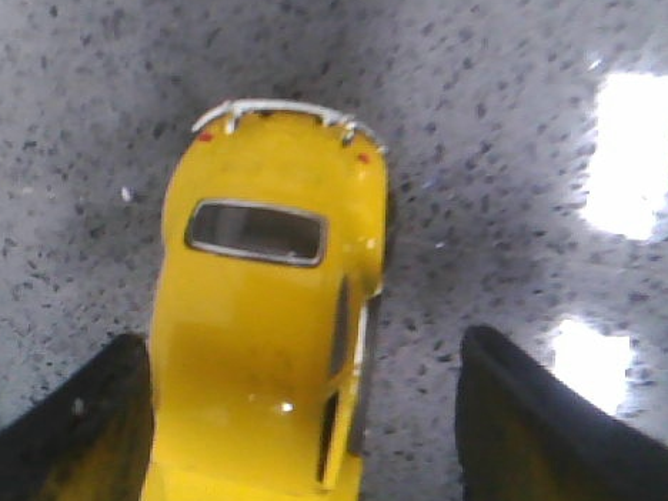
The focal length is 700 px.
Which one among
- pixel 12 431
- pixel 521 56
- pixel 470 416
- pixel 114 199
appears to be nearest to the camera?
pixel 12 431

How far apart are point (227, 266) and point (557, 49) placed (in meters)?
0.08

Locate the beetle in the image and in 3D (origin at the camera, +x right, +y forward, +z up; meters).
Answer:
(269, 344), at (-0.011, 0.119, -0.016)

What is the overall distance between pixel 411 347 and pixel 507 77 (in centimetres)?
6.2

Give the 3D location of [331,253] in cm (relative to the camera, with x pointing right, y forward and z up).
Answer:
(0.0, 12.0, 0.0)

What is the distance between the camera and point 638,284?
0.15 m

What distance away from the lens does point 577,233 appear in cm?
14.9

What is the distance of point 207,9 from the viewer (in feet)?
0.50

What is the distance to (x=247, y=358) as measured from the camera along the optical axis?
0.389 ft

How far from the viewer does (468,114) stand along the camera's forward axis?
5.79 inches

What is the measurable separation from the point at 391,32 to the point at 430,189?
3.4 centimetres

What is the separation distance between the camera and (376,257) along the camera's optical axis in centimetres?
13.0

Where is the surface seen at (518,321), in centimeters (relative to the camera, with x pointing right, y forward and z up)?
(4.0, 15.5, -1.5)

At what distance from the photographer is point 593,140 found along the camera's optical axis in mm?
144

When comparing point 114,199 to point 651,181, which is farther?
point 114,199

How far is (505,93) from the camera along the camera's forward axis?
145 mm

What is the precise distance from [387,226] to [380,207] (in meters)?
0.02
